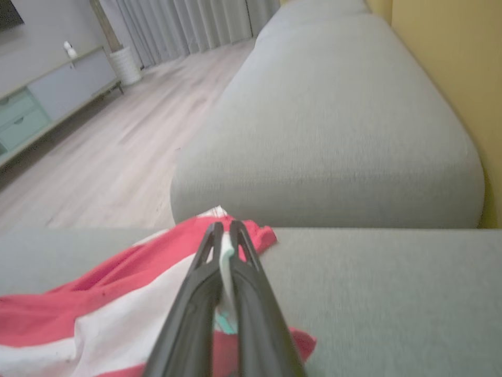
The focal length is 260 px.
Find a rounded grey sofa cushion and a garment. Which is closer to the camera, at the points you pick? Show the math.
Rounded grey sofa cushion: at (331, 145), depth: about 44.1 cm
Garment: at (29, 326), depth: about 20.2 cm
Depths: 20.2 < 44.1
Closer: garment
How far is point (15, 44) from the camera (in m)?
2.15
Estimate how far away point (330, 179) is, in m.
0.42
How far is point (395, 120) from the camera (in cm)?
44.2
